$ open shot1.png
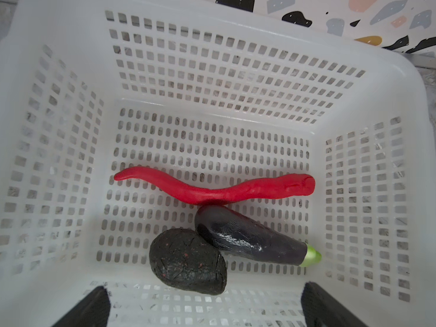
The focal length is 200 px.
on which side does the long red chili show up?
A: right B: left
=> A: right
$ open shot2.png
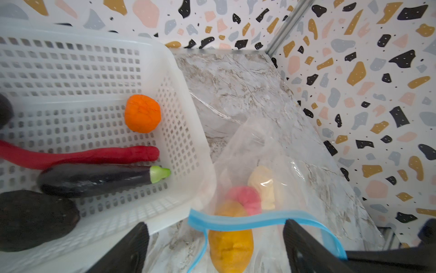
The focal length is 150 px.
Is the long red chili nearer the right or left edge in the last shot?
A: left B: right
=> A: left
